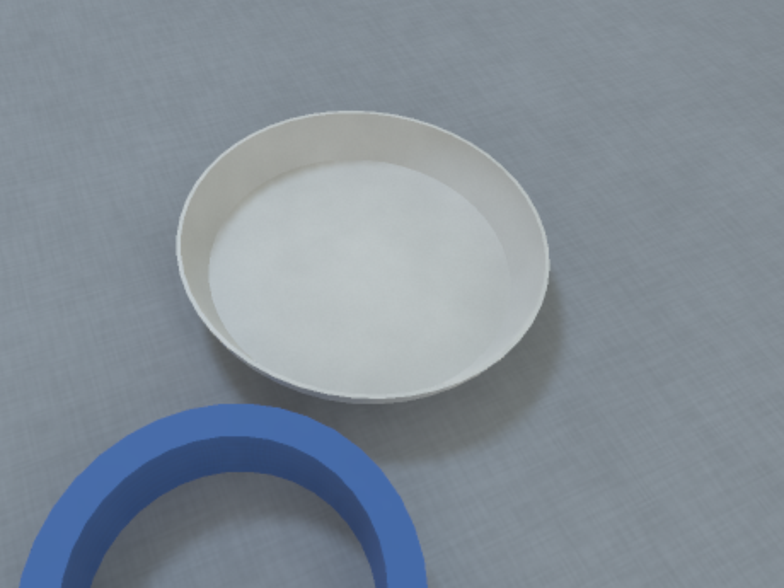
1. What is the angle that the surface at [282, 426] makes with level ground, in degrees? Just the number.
0
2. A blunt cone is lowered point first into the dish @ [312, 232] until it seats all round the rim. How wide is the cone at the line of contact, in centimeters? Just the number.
12
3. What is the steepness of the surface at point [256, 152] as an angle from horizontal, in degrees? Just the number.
68
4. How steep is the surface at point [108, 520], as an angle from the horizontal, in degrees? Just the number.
90
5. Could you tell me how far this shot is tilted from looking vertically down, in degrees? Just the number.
37
